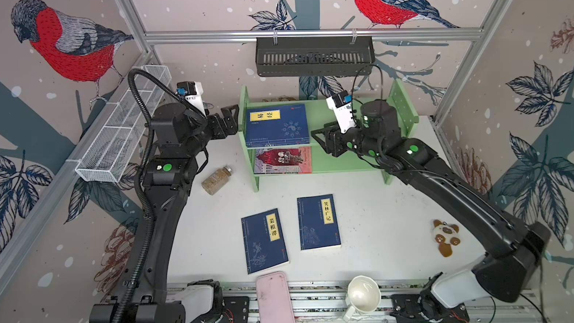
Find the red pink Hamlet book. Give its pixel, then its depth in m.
(274, 160), 0.925 m
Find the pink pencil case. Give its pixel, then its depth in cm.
(276, 306), 73.1 cm
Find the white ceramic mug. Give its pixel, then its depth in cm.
(364, 294), 75.8 cm
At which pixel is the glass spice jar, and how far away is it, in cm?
(211, 184), 95.9 cm
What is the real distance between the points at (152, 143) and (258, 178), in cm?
55.1
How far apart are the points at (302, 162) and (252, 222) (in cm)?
26.6
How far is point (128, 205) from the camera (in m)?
0.880
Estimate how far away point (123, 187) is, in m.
0.860
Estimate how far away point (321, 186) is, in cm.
101.5
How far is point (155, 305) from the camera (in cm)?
37.0
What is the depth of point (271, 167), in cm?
90.5
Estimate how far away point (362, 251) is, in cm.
85.9
